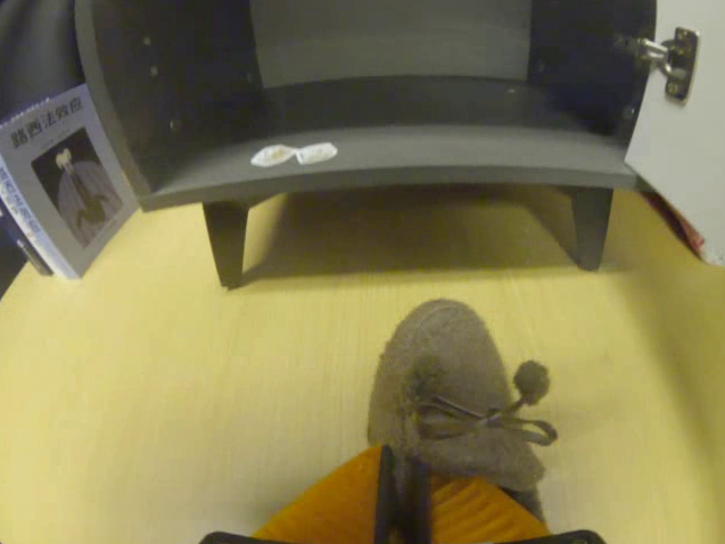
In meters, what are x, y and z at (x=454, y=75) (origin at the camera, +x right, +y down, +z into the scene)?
(0.111, -0.302, 0.419)

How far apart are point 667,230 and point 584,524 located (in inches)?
15.35

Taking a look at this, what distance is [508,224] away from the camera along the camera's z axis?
0.365 m

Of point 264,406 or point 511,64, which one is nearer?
point 264,406

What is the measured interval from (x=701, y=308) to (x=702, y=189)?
20.5 centimetres

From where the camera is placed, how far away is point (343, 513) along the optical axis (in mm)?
86

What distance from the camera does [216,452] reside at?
20.9 cm

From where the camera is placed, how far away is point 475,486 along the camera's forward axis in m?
0.100

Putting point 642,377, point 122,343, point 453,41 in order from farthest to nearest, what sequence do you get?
point 453,41 > point 122,343 > point 642,377

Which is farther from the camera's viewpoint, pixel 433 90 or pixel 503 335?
pixel 433 90

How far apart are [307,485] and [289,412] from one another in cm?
5.9

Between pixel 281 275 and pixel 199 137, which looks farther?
pixel 281 275

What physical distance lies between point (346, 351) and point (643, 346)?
24.5cm

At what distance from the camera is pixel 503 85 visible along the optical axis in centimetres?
37.2

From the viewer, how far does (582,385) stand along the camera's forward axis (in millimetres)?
223

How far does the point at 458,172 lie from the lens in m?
0.206

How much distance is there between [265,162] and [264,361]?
161mm

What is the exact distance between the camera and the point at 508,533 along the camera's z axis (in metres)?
0.068

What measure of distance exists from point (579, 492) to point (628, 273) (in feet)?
0.800

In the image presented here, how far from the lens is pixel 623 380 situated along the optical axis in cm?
21.9

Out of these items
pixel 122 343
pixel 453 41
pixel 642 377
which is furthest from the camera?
pixel 453 41

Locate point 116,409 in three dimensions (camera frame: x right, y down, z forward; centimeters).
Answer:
(-20.4, 11.8, 23.4)

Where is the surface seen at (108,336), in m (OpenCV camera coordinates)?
(-0.245, 0.061, 0.292)
